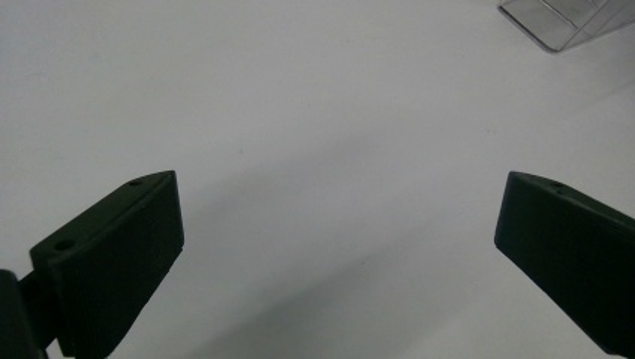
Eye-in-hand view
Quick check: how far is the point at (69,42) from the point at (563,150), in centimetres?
The distance is about 29.1 centimetres.
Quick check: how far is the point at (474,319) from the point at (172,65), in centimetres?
The distance is about 20.0 centimetres.
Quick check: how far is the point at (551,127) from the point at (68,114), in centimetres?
The distance is about 26.9 centimetres.
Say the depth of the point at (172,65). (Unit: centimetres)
Around 18.4 centimetres.
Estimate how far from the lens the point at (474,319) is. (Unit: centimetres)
About 13.8 centimetres from the camera.
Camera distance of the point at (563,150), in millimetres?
Looks like 188 millimetres.
